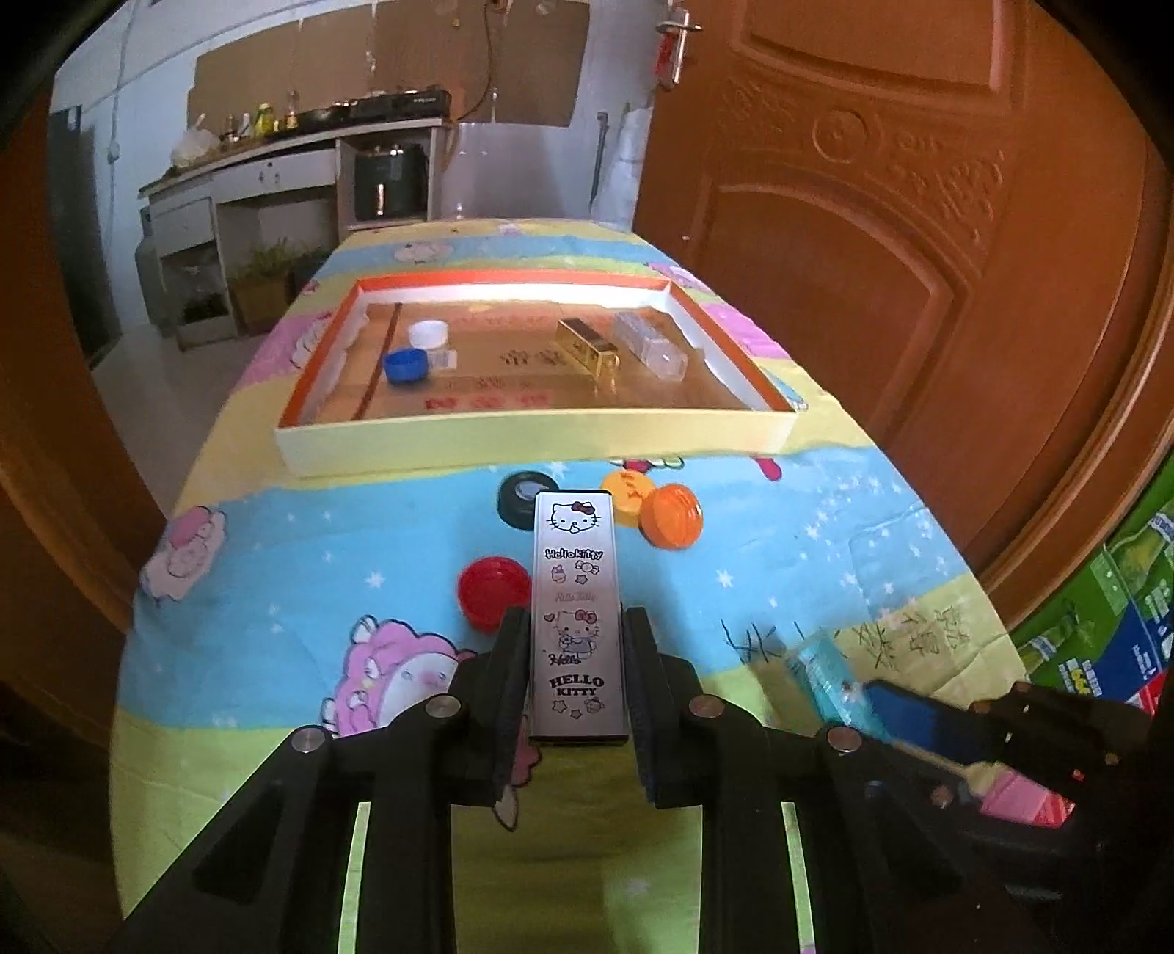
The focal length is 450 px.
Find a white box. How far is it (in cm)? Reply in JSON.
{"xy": [577, 680], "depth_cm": 11.1}
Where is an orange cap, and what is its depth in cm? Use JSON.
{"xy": [670, 514], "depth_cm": 21.0}
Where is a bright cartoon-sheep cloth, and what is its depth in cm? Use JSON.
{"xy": [287, 604], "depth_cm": 16.4}
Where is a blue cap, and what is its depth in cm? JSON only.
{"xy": [405, 365], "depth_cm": 26.7}
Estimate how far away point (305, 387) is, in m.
0.230
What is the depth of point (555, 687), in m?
0.110
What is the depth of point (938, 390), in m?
0.440
